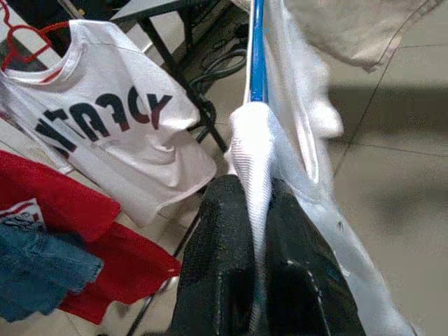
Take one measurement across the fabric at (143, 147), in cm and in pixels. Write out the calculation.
True span ≈ 50.7 cm
Edge pixels: (55, 65), (192, 193)
Apparent span = sqrt((192 - 55)^2 + (193 - 65)^2) = 187 px
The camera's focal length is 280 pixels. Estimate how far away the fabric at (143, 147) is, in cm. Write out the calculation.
Depth = focal length * true span / apparent span = 280 * 50.7 / 187 = 75.9 cm
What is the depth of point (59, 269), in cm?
51.3
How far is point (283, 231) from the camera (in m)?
0.06
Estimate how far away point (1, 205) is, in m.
0.51
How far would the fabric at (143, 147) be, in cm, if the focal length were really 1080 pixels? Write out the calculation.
Depth = focal length * true span / apparent span = 1080 * 50.7 / 187 = 292.8 cm
